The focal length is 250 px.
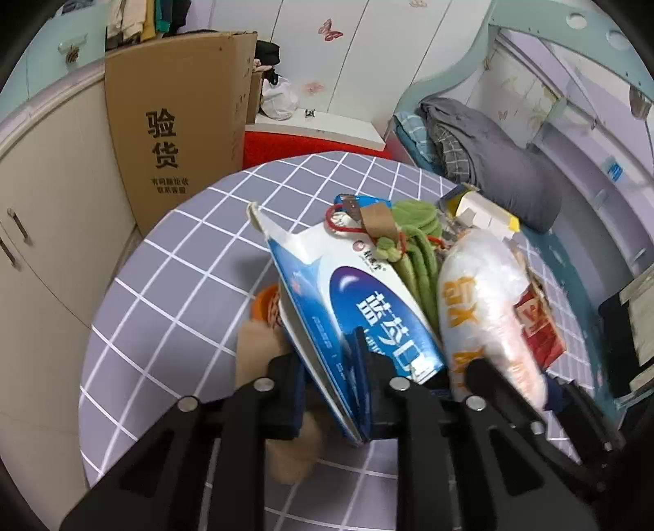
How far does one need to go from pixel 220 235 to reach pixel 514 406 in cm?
20.4

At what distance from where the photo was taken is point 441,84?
3.374 feet

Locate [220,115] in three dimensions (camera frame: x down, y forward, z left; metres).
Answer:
(-0.458, 0.575, 0.315)

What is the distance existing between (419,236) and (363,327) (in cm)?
6.2

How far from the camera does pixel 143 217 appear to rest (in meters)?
0.815

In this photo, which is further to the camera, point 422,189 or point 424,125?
point 424,125

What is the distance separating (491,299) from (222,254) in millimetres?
167

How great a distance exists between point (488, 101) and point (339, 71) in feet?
3.219

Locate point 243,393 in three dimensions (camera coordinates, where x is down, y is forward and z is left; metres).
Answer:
(0.039, 0.072, 0.028)

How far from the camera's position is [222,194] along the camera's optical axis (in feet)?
0.649

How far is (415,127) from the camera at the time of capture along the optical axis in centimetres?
112.5

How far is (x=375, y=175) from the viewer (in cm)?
27.3

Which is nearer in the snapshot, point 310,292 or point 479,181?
point 310,292

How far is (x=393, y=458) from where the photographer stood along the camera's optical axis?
11.3 cm

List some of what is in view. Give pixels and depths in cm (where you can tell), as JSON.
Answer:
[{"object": "cupboards", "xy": [45, 213]}, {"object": "big cardboard box", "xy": [180, 127], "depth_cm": 56.4}, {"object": "round table", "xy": [172, 294], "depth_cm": 13.7}]

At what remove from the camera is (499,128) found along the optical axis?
1106mm

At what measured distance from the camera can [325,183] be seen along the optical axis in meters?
0.240

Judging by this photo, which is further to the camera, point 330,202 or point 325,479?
point 330,202
